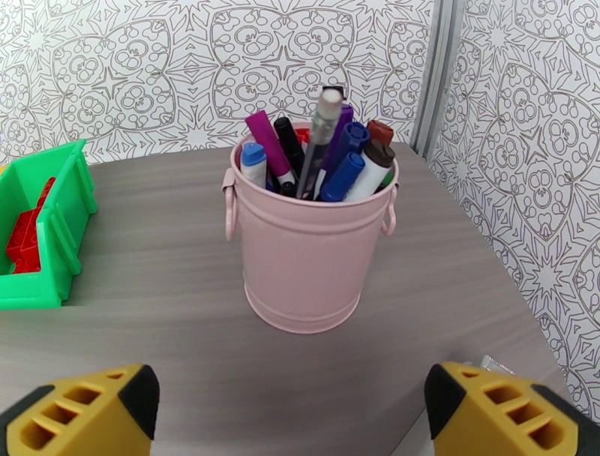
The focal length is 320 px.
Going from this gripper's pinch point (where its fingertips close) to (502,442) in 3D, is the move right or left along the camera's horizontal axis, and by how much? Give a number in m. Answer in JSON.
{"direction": "right", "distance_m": 0.044}

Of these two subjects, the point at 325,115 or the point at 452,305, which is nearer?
the point at 325,115

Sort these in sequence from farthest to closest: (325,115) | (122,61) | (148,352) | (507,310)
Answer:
1. (122,61)
2. (507,310)
3. (148,352)
4. (325,115)

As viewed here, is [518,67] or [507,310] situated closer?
[507,310]

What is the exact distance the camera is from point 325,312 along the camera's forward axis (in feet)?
0.67

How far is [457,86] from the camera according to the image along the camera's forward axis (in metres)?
0.39

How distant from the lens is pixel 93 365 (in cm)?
17.6

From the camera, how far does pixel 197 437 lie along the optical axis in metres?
0.15

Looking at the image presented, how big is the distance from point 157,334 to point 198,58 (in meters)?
0.34

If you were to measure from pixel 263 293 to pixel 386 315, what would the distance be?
0.316ft

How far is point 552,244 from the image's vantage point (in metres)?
0.25

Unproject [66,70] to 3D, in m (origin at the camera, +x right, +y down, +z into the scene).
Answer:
(-0.330, -0.229, 0.302)

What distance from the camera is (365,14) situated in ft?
1.15

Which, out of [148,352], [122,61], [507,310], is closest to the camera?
[148,352]

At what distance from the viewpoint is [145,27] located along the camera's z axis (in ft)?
1.00

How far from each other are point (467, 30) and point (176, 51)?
1.330 feet

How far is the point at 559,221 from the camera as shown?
0.24 m

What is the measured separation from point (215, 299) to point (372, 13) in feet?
1.35

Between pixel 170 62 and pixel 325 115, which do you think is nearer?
pixel 325 115

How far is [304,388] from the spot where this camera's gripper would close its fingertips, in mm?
108

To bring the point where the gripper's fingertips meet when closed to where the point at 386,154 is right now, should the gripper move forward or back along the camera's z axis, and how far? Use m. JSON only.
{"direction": "forward", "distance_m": 0.043}

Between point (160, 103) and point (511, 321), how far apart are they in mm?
488

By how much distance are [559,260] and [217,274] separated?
0.35 m

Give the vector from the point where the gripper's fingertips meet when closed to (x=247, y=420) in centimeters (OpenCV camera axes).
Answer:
(-3.3, 6.6, 7.6)

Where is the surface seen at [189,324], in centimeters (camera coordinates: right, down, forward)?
(-7.9, 6.7, 21.5)

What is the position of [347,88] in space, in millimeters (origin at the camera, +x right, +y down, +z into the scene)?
(73, -210, 425)

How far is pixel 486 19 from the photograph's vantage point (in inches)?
11.01
